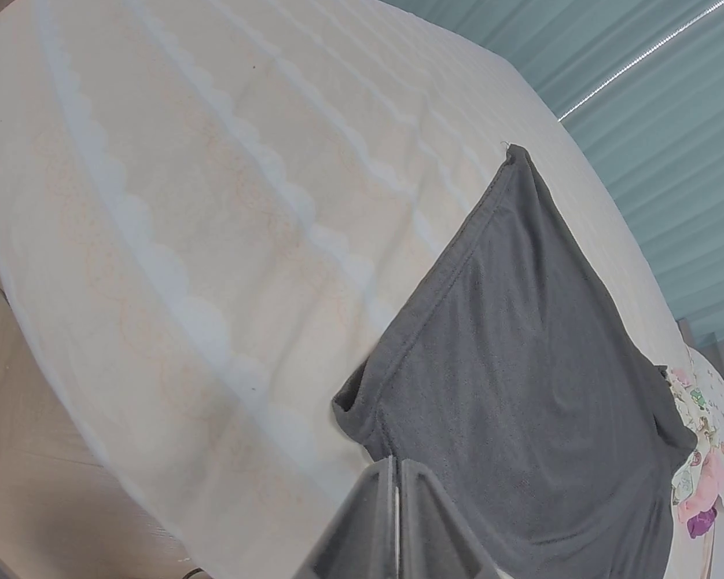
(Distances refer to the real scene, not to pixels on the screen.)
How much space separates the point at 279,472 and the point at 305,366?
4.5 cm

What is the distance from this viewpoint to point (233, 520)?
9.0cm

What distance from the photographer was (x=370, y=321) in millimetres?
153

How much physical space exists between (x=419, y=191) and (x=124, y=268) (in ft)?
0.622

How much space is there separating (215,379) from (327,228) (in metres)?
0.094

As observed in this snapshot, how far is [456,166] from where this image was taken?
10.58 inches

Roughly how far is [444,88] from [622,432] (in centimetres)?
49.6

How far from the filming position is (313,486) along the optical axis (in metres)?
0.107

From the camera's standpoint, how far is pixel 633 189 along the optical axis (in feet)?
3.601

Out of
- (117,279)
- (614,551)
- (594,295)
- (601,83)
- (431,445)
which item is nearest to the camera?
(117,279)

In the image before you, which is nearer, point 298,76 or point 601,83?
point 298,76

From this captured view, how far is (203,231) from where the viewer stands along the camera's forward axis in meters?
0.128

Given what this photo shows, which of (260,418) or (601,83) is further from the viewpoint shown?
(601,83)

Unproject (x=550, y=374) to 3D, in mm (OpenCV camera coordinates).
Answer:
(153, 68, 210)

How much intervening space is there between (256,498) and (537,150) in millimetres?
636

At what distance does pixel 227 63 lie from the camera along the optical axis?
17.7 cm

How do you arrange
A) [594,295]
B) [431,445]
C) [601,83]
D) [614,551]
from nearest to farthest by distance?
[431,445]
[614,551]
[594,295]
[601,83]

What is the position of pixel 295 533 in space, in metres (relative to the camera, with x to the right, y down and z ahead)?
(-0.029, 0.094, 0.096)

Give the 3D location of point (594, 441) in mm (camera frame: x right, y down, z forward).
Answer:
(216, 142, 211)

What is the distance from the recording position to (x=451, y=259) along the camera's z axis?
20.1 centimetres

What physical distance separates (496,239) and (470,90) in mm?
341

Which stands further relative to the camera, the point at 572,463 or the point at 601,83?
the point at 601,83

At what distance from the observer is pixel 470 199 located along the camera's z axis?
0.843 feet
